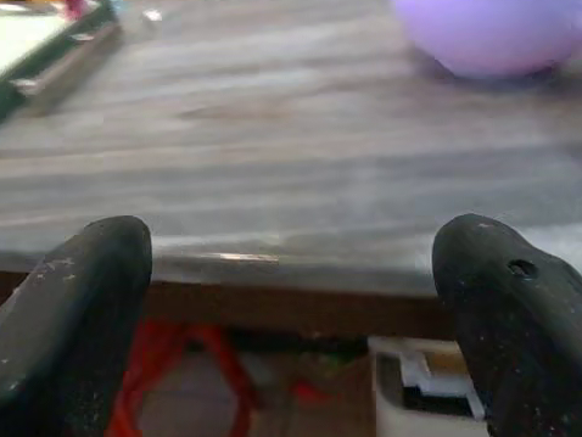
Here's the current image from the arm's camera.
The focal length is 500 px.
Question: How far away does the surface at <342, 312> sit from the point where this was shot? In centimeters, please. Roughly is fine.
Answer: 20 cm

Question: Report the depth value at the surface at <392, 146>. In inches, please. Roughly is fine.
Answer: 10 in

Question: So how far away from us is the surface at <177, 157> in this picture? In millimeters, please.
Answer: 252 mm

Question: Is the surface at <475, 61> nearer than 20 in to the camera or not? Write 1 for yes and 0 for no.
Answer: 1

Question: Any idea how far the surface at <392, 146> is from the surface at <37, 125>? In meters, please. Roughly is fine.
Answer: 0.21 m

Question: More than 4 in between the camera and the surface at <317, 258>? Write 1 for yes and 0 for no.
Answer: 1

